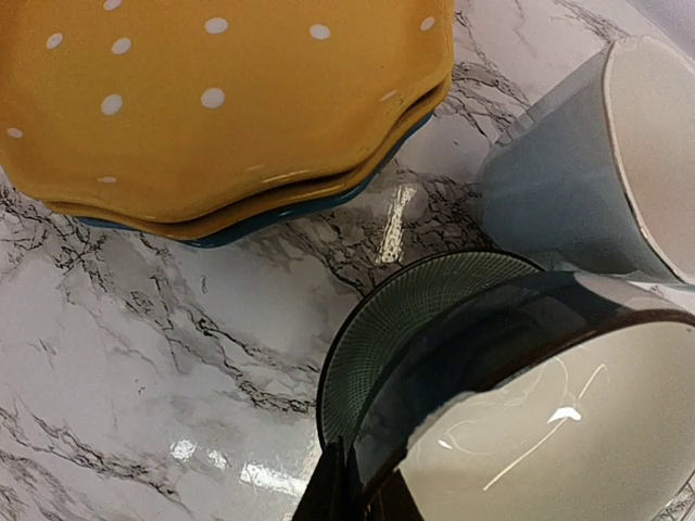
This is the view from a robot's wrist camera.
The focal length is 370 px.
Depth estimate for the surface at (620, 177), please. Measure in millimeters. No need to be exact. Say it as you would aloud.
seventy-two millimetres
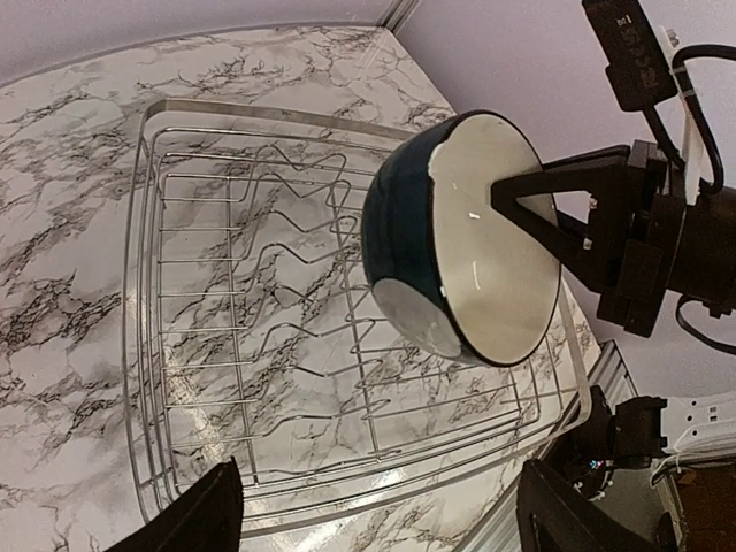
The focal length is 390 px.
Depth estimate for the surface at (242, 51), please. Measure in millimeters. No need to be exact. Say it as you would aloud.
four hundred forty-two millimetres
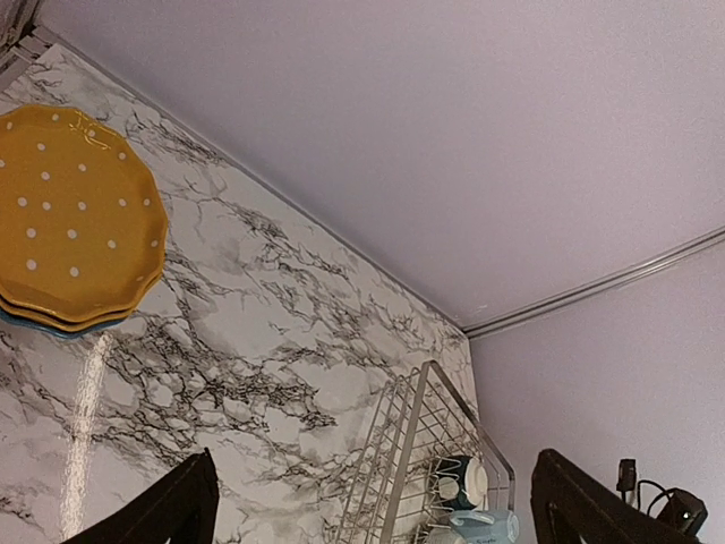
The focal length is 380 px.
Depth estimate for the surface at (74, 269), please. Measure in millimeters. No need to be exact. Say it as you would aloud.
two hundred twenty-eight millimetres
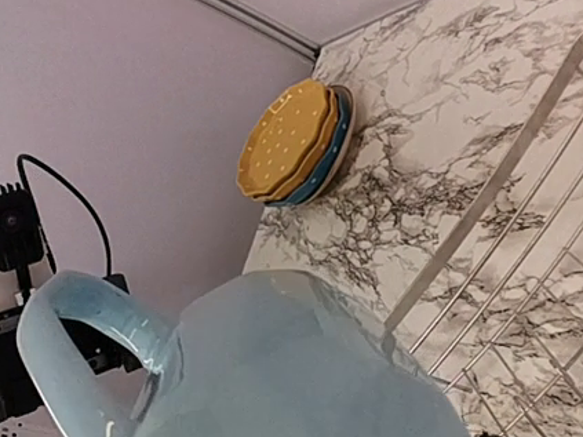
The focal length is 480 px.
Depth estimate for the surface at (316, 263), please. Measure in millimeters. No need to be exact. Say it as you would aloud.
six hundred twenty-three millimetres
